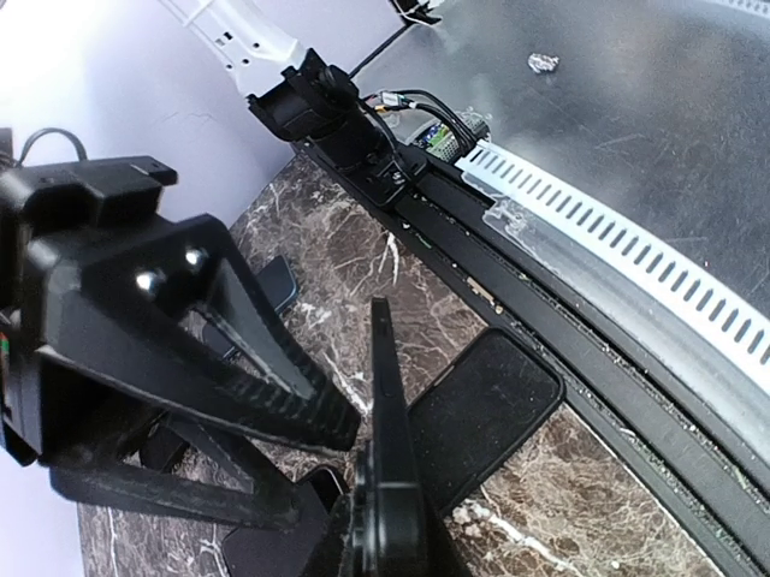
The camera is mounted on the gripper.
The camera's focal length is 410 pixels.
Question: To centre the table edge rail at pixel [566, 325], which direction would be productive to pan, left or right?
Answer: right

Question: When a scanner sweeps this picture from top to bottom, does it reach the phone at pixel [472, 415] earlier than the table edge rail at pixel [566, 325]?
Answer: no

